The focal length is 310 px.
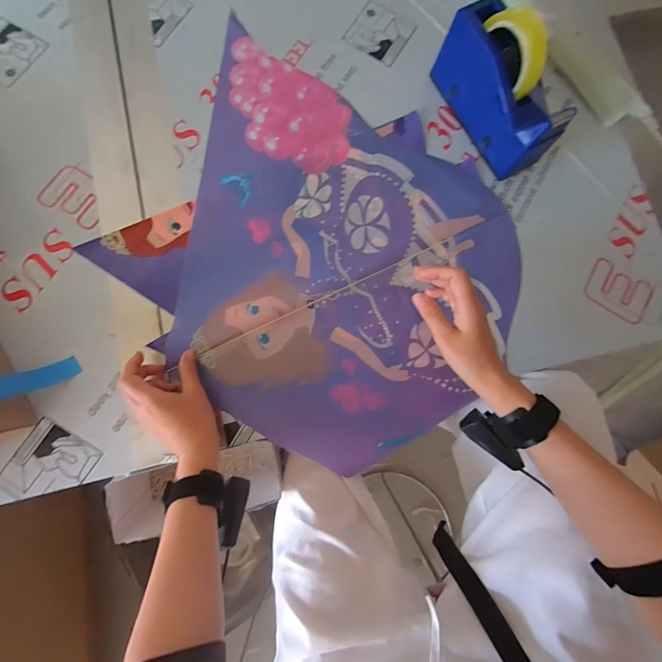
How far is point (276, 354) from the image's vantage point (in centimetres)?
42.0

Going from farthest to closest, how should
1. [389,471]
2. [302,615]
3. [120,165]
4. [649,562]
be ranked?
[389,471] → [120,165] → [302,615] → [649,562]

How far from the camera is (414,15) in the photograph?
1.636 feet

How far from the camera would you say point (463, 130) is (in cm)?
47.6

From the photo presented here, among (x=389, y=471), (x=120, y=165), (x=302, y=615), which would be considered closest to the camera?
(x=302, y=615)

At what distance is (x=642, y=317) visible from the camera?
0.456 meters

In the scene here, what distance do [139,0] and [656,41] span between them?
1.797 meters

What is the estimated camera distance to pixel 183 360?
0.395 m

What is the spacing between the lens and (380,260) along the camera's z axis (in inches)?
17.34

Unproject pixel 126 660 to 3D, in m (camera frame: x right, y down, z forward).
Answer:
(-0.150, 0.242, 0.240)

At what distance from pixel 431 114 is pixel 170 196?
0.414 metres

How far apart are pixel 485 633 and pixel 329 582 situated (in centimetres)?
17.0

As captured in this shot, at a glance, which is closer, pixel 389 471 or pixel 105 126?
pixel 105 126

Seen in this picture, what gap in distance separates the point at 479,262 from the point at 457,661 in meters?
0.461

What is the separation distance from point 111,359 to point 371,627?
43.8 cm

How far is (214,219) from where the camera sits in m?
0.435

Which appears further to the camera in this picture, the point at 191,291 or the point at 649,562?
the point at 191,291

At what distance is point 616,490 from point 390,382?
0.236 m

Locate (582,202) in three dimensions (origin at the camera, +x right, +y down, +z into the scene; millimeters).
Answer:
(402, -207, 497)

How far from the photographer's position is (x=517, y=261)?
455 mm

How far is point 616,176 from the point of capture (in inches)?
18.84

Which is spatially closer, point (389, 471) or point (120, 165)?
point (120, 165)

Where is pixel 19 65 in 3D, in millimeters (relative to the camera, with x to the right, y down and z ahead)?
(-464, -397, 455)
